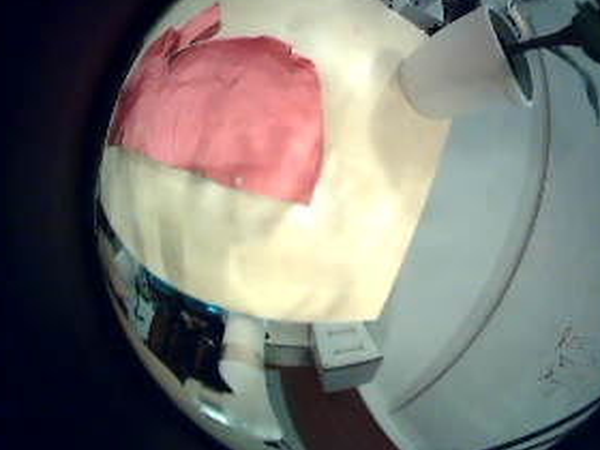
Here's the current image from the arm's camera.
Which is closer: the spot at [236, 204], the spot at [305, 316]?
spot at [236, 204]
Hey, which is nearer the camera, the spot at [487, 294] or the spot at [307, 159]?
spot at [307, 159]
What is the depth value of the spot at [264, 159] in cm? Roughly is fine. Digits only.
25
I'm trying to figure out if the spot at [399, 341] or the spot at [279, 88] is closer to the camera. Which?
spot at [279, 88]
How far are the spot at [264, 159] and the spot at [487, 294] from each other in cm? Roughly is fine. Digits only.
83
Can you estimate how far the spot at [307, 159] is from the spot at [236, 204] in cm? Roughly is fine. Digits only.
14
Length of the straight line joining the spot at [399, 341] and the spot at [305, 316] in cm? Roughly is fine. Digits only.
84
